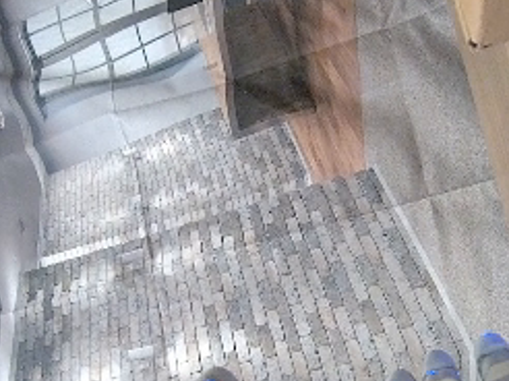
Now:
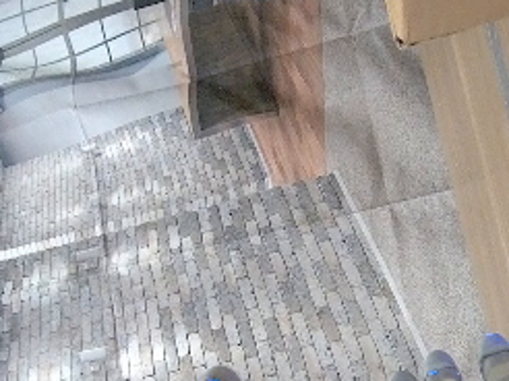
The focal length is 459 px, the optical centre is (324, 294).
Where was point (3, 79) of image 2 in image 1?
[44, 88]
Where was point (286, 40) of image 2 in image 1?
[321, 36]
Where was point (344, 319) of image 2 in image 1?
[386, 313]
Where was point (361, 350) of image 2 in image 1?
[404, 343]
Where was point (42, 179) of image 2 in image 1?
[85, 184]
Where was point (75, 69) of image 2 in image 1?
[113, 75]
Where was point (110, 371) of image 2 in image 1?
[159, 369]
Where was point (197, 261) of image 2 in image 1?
[240, 260]
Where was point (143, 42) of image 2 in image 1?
[179, 45]
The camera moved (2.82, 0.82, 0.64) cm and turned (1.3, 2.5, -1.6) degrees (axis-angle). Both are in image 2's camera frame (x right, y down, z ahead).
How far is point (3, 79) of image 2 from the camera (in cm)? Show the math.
Match in image 1: (44, 88)
Lens distortion: small, but non-square pixels can throw off triangulation
Estimated depth ≈ 69.6 cm
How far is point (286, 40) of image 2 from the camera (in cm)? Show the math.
Match in image 1: (321, 36)
Lens distortion: small, but non-square pixels can throw off triangulation
Estimated depth ≈ 61.6 cm
